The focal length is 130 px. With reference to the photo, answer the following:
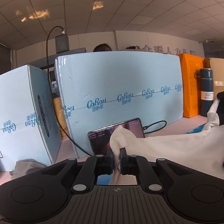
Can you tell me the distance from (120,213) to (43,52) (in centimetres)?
421.7

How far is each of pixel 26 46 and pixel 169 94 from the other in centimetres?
436.4

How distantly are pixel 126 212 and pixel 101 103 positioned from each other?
0.298 meters

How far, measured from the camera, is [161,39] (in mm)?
3979

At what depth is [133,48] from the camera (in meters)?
3.629

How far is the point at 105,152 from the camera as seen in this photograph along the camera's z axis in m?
0.326

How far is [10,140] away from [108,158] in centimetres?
32.2

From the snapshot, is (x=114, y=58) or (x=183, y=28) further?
(x=183, y=28)

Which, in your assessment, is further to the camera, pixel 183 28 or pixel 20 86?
pixel 183 28

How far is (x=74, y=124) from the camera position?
30.9 centimetres

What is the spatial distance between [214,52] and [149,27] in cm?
344.2

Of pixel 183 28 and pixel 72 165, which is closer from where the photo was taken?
pixel 72 165

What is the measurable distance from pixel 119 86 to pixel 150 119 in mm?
155

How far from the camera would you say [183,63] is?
1.473 feet

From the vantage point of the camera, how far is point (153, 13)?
8.058ft

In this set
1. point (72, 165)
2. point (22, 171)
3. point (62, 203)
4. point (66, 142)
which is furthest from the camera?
point (66, 142)

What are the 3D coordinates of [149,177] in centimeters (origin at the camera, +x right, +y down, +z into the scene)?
(2.2, 3.8, 6.6)

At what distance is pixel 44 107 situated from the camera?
1.098 feet

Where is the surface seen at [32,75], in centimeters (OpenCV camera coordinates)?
(-19.4, -9.1, 26.3)

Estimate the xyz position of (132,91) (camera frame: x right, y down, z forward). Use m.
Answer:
(0.057, -0.058, 0.365)

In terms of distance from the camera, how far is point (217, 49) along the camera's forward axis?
12.481 ft

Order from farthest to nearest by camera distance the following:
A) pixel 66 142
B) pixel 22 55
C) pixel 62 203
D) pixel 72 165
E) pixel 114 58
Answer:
1. pixel 22 55
2. pixel 66 142
3. pixel 114 58
4. pixel 72 165
5. pixel 62 203

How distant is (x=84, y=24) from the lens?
2822 millimetres
